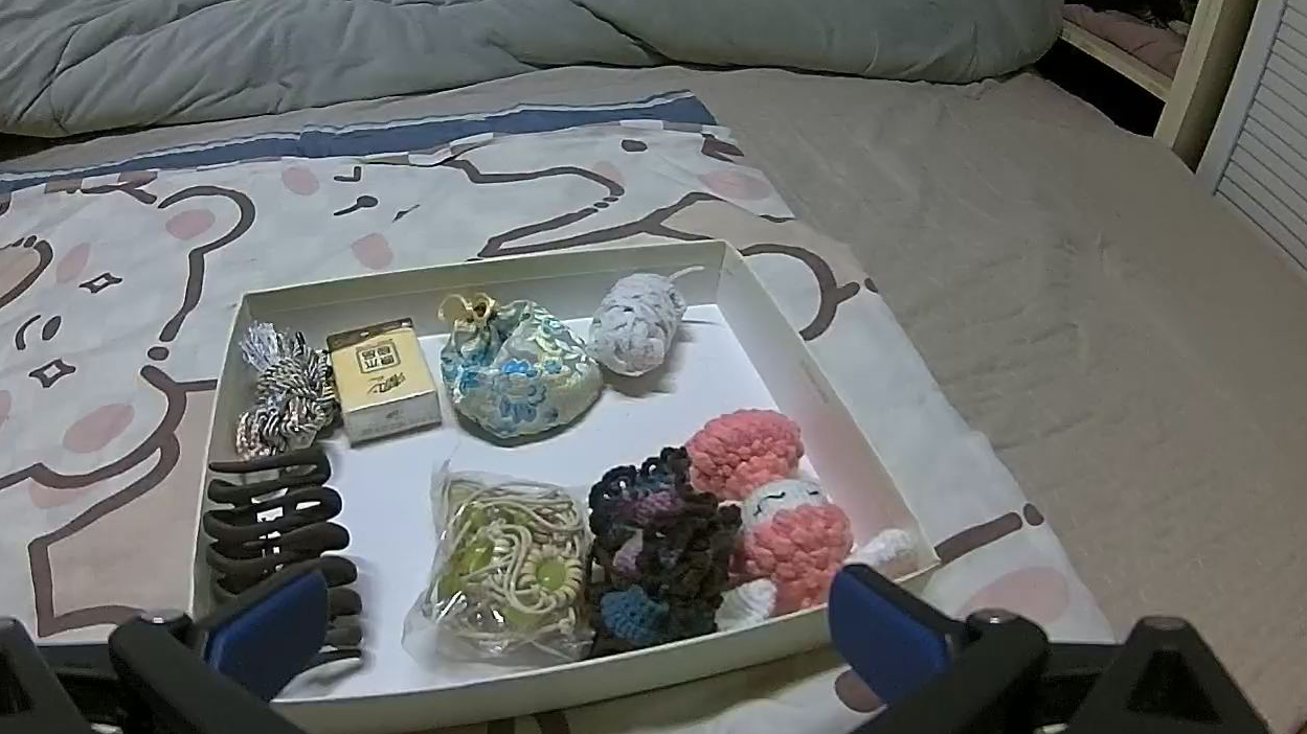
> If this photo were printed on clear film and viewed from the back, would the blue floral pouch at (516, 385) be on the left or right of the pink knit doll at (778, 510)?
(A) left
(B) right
B
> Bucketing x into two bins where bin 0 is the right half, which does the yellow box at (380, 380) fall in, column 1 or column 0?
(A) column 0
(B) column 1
B
